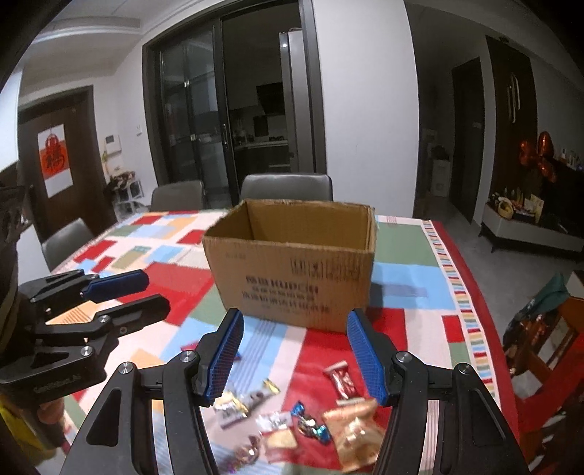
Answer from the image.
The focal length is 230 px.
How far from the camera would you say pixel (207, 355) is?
7.8 centimetres
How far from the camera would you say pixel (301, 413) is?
21.0 centimetres
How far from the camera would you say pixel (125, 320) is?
9.9 centimetres
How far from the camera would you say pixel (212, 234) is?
32.4 centimetres
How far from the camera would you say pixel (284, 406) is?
22.9 centimetres
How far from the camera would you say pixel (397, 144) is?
117.1 centimetres
